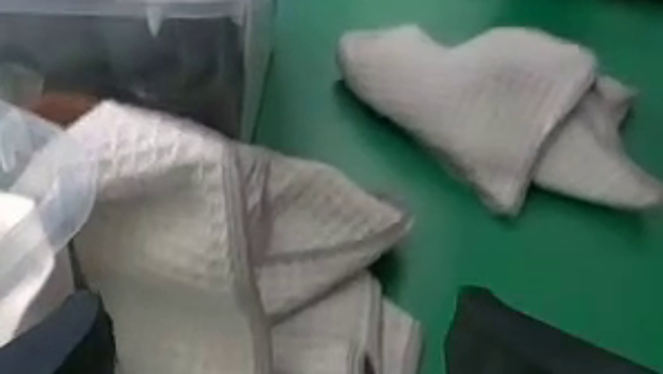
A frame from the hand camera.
distance camera pixel (107, 128)
(Unit: cm) Round it. Format: JSON
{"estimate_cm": 24}
closer to camera: pixel (58, 63) or pixel (241, 128)? Format: JSON
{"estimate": "pixel (58, 63)"}
I need the actual distance from pixel (58, 63) to pixel (107, 128), not the on-screen one. (Unit: cm) Round it. Format: JSON
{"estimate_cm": 11}
Which is the closer of the two, pixel (412, 170) or pixel (176, 45)? Format: JSON
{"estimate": "pixel (176, 45)"}
From this vantage point, how far off is pixel (134, 43)? (Unit: cm) Round it. Format: JSON
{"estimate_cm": 32}
